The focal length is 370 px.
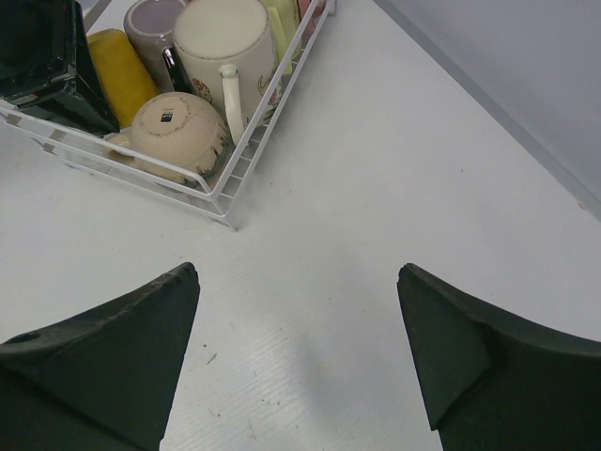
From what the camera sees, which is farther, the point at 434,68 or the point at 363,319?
the point at 434,68

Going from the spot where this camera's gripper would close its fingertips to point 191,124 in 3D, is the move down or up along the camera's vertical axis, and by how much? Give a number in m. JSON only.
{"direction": "up", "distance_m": 0.117}

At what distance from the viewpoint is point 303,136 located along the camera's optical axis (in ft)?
1.628

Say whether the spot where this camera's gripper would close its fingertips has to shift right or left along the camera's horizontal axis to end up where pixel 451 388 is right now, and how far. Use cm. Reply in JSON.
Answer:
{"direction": "right", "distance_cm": 4.2}

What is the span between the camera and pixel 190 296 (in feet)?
0.458

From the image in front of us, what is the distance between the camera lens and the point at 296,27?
0.442m

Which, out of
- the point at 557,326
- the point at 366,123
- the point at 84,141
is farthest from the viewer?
the point at 366,123

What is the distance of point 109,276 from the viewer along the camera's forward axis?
0.438m

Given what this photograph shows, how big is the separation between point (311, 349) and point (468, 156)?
315 mm

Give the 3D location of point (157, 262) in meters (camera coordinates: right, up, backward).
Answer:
(-0.175, -0.042, -0.441)

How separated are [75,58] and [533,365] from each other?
0.390m

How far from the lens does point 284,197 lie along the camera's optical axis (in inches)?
18.27

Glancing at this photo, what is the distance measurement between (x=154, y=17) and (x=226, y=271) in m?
0.301

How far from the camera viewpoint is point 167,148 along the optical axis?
0.346 metres

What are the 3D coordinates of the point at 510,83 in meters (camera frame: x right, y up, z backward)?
(0.275, 0.191, -0.477)

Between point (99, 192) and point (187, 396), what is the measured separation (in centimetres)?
28.6

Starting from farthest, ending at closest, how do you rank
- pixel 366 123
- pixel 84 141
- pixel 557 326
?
pixel 366 123
pixel 84 141
pixel 557 326

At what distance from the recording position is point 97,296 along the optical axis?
1.408ft

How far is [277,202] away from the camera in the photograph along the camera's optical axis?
1.517ft

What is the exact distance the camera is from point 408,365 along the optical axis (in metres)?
0.384

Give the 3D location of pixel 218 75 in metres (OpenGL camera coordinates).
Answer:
(-0.084, 0.153, -0.365)

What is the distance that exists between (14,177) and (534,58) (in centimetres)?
68.8

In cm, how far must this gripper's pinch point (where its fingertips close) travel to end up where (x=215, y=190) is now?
23.0

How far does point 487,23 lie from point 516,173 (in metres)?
0.196

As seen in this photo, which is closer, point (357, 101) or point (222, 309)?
point (222, 309)

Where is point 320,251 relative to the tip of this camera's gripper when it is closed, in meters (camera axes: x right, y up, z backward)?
(0.024, -0.010, -0.286)
